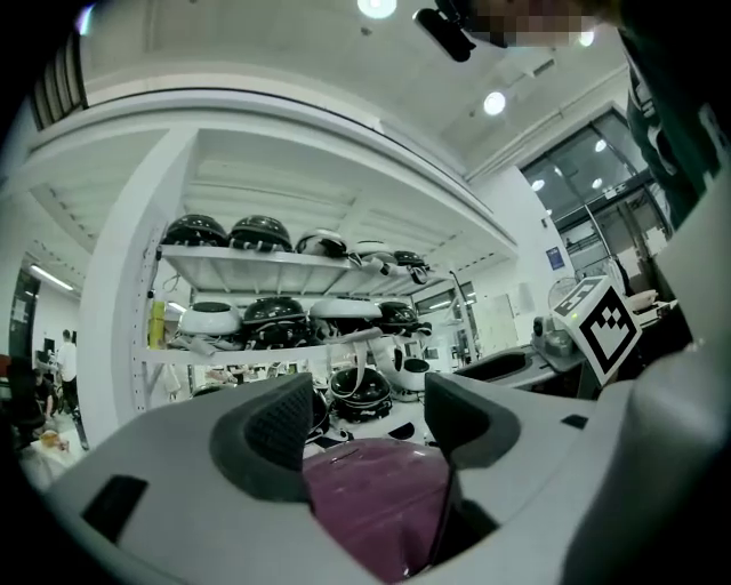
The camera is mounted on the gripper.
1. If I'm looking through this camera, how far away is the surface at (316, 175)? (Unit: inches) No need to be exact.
45 in
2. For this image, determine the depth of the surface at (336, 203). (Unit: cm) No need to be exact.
178 cm
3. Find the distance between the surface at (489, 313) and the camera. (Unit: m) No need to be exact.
3.70 m
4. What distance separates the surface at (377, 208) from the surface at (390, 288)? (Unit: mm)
1065 mm
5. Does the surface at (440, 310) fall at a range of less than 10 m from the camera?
Yep
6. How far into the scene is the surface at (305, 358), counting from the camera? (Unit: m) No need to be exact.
0.65 m
